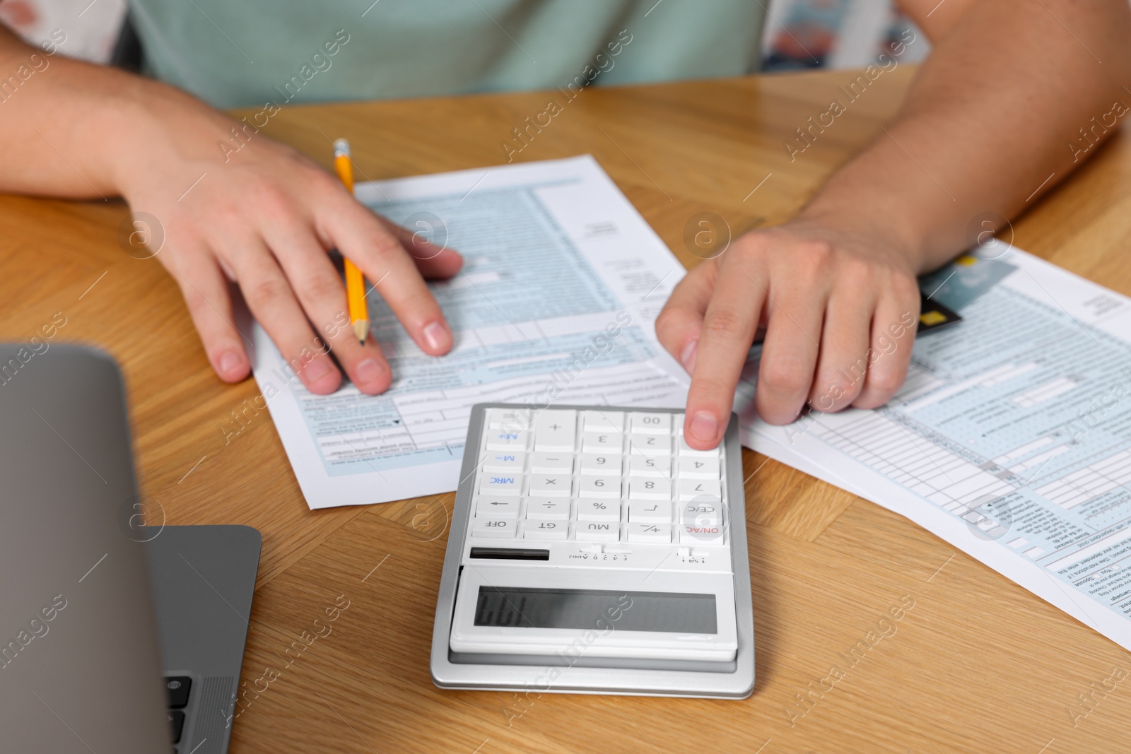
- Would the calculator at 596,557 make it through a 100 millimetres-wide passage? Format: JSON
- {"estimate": false}
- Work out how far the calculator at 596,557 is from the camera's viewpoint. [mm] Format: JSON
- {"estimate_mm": 576}
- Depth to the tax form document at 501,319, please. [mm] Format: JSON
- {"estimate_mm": 759}
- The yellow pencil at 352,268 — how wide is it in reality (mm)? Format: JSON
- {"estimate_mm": 6}
